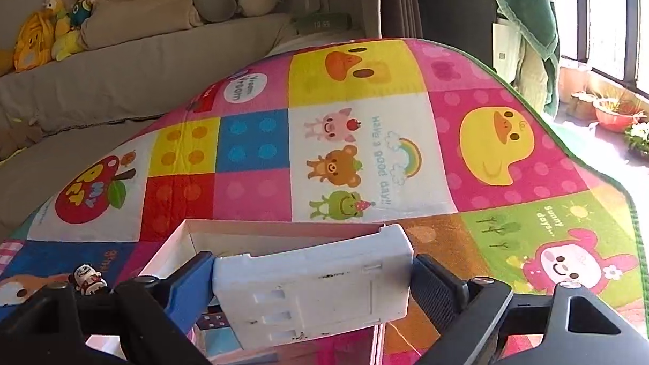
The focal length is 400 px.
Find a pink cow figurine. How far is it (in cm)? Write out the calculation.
Position in the image: (338, 128)
Edge pixels: (304, 125), (360, 125)
Size in the image = 360 - 304 = 56 px
Real size ≈ 7.6 cm
Depth = focal length * real size / size in the image = 400 * 7.6 / 56 = 54.3 cm
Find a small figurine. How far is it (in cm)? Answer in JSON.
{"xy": [88, 281], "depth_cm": 35.6}
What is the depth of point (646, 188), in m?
1.327
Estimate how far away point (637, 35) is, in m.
1.800
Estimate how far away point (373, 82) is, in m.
0.566
